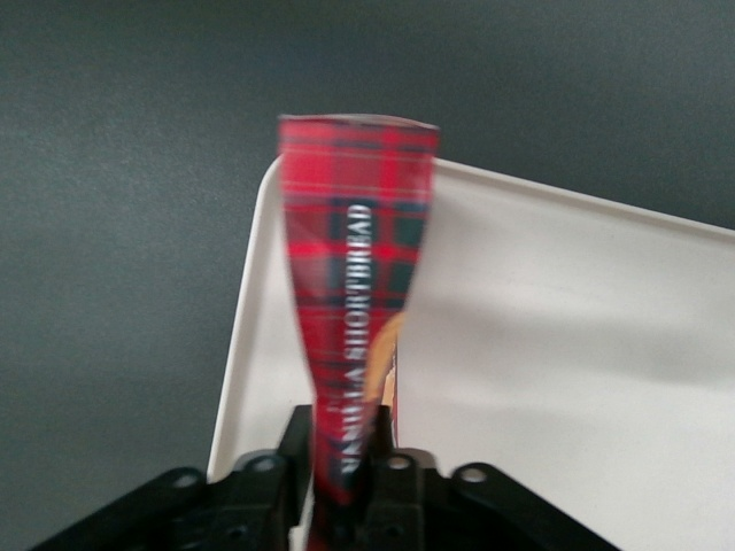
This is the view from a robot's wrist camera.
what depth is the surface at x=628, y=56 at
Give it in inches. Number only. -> 9.1
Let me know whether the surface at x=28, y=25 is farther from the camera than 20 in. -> no
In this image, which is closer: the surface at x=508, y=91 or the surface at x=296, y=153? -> surface at x=296, y=153
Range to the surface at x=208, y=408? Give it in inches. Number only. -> 8.6
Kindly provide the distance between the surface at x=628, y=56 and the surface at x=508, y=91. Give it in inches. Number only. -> 2.7
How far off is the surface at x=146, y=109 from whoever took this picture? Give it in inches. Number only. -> 8.1
